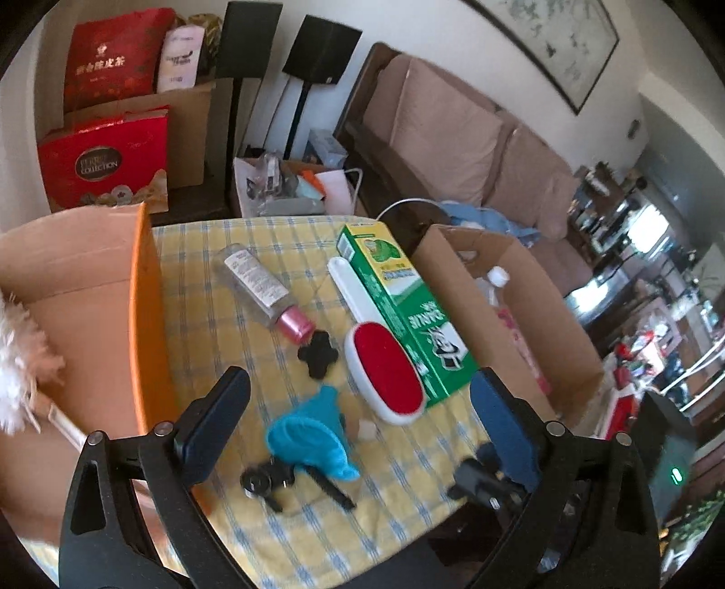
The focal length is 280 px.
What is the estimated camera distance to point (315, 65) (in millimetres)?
613

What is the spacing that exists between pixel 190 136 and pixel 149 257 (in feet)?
1.670

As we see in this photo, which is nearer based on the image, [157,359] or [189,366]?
[157,359]

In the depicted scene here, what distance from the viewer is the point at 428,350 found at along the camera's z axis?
260 millimetres

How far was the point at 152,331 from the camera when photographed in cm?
15.9

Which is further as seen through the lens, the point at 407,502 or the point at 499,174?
the point at 499,174

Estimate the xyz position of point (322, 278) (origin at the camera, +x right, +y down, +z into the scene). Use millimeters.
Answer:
(-44, -16, 327)

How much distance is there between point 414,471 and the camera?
0.706ft

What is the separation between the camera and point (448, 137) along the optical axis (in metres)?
0.871

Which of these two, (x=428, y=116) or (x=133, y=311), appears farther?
(x=428, y=116)

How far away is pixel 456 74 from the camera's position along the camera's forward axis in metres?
0.918

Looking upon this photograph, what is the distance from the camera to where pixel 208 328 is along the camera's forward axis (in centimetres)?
23.4

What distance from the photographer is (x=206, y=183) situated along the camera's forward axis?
63.2 centimetres

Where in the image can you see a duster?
(18, 358)

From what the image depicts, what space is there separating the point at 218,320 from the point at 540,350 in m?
0.542

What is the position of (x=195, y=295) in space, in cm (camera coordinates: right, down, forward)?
(-16.6, 0.4, 24.9)

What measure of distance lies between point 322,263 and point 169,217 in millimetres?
450

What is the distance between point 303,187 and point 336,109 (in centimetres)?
52.7
